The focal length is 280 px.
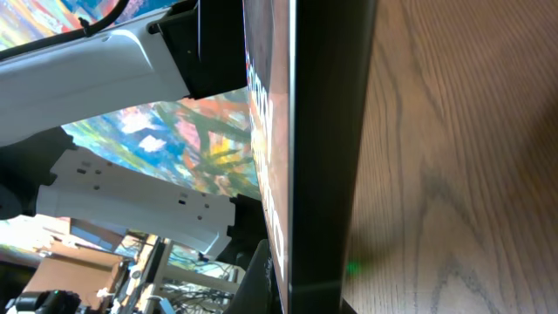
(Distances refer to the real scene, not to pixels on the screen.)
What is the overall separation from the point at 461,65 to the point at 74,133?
4.667ft

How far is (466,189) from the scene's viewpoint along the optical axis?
0.29 m

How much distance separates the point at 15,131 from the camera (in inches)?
8.74

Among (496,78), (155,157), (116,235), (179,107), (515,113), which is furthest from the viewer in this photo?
(116,235)

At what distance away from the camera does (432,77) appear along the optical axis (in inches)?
15.30

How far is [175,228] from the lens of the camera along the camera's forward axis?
0.31 metres

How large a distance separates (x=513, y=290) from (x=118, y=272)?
369.3 cm

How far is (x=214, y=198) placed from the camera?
1.145 feet

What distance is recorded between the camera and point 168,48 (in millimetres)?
183

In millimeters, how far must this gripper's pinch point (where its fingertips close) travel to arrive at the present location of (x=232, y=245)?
255

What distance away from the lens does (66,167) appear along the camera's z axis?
10.69 inches

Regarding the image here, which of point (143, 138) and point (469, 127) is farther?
point (143, 138)

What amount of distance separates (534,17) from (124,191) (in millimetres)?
470

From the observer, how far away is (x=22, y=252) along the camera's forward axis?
351.8cm

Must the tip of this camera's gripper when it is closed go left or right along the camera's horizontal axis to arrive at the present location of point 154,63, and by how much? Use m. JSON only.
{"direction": "left", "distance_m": 0.082}

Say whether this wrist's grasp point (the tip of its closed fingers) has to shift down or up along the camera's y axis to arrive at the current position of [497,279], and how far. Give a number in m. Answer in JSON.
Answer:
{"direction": "down", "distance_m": 0.070}

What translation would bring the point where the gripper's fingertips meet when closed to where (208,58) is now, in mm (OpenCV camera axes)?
(-44, -98, 90)

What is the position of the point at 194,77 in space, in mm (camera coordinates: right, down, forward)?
(-56, -54, 195)

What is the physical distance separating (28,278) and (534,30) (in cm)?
541.2

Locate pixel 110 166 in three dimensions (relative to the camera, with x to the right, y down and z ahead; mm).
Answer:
(-177, 11, 300)

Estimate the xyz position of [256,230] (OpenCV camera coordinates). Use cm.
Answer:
(-2.4, 9.3, 35.1)

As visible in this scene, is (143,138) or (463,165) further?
(143,138)

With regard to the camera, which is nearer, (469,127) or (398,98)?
(469,127)

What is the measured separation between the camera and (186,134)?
1169mm

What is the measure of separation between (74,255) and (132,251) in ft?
4.72

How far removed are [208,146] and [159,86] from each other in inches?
40.82

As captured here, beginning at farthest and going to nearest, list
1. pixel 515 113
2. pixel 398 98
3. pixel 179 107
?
pixel 179 107
pixel 398 98
pixel 515 113
